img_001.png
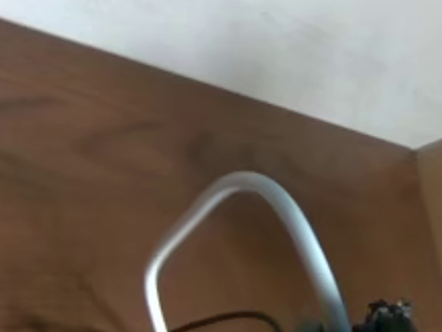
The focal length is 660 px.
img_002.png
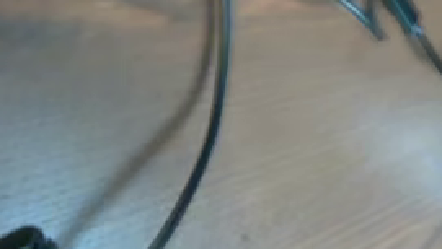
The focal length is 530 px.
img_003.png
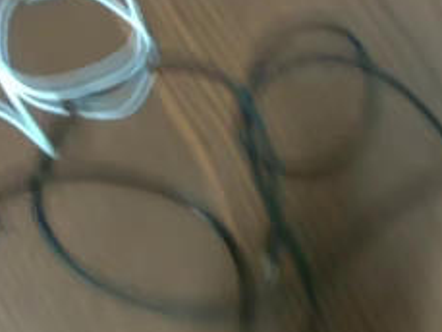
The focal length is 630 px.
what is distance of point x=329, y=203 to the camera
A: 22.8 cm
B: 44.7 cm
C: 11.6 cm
B
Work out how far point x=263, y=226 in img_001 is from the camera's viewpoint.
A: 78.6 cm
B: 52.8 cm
A
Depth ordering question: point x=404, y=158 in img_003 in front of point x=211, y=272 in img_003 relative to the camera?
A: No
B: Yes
A
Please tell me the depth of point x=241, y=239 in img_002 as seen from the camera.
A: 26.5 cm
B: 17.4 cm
A
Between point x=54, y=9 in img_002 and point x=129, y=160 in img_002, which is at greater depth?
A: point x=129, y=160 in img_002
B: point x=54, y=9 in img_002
A
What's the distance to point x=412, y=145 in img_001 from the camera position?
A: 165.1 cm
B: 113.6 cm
B
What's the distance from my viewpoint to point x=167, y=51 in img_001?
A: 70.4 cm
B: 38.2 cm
A
